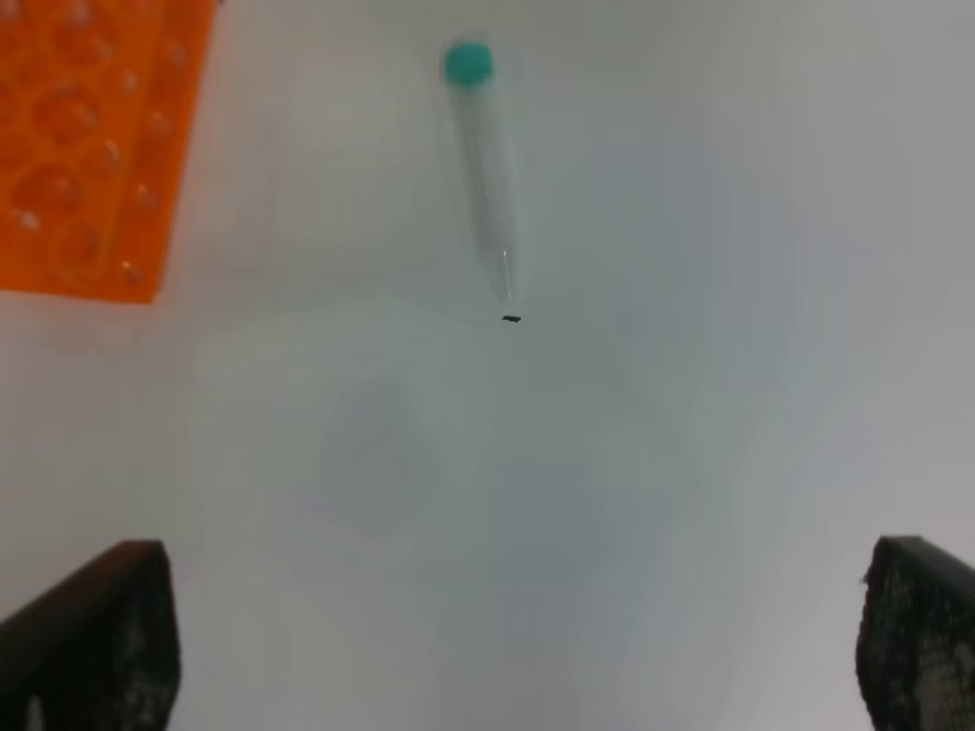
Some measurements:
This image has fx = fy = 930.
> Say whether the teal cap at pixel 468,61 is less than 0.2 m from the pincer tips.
No.
